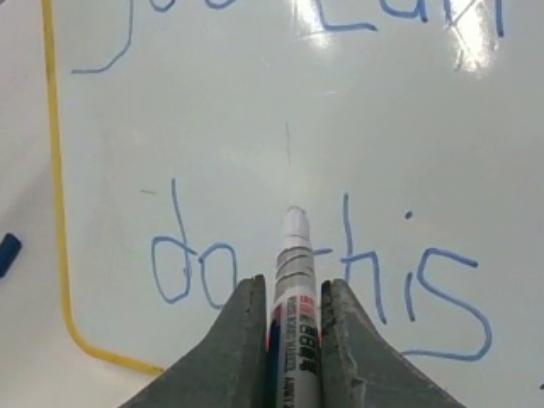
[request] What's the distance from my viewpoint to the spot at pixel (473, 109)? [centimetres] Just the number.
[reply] 31.1
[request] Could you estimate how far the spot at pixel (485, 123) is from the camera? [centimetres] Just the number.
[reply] 31.0
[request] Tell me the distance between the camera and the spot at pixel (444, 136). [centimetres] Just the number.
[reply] 31.9
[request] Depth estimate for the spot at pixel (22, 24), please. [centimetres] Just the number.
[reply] 83.8
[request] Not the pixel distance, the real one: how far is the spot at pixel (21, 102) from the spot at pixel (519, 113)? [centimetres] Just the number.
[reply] 54.2
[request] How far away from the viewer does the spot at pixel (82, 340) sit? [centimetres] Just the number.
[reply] 43.1
